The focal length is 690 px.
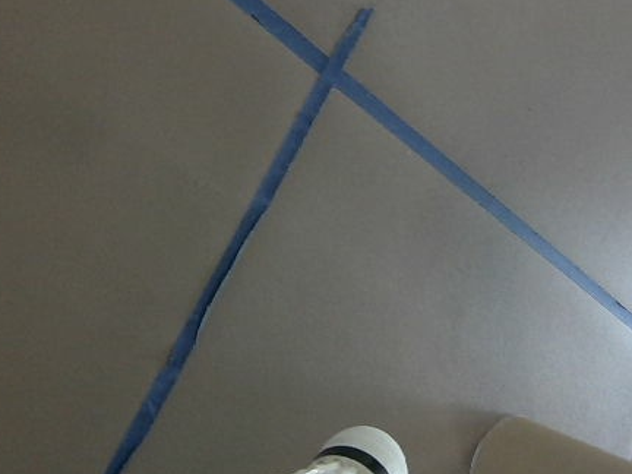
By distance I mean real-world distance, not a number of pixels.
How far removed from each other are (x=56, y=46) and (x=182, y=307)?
0.402 feet

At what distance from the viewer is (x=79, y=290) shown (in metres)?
0.288

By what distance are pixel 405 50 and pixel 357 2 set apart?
0.039 meters

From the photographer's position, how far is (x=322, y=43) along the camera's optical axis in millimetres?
339

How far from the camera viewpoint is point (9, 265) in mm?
272

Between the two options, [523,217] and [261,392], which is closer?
[261,392]

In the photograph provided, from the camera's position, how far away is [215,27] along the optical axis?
0.307 meters

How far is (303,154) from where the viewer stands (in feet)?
1.116

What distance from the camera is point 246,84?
1.045ft

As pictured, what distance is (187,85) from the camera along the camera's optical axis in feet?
0.996

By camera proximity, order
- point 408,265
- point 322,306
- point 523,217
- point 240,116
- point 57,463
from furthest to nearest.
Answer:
point 523,217 → point 408,265 → point 322,306 → point 240,116 → point 57,463

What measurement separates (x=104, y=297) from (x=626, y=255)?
377 millimetres

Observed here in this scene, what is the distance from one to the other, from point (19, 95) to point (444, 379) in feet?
0.905

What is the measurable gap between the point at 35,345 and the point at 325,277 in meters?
0.142

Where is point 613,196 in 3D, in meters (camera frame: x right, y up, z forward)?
(0.211, 0.029, 0.483)

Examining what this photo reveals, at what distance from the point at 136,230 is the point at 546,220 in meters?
0.271

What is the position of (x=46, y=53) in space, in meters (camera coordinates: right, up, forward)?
(-0.105, 0.072, 0.270)

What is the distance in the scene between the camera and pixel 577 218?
1.520 feet

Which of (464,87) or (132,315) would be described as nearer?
(132,315)

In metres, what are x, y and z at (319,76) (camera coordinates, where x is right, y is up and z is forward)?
(0.002, 0.079, 0.340)

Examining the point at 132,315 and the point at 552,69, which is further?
the point at 552,69

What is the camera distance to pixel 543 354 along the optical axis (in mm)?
459

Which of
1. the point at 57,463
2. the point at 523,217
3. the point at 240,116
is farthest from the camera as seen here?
the point at 523,217
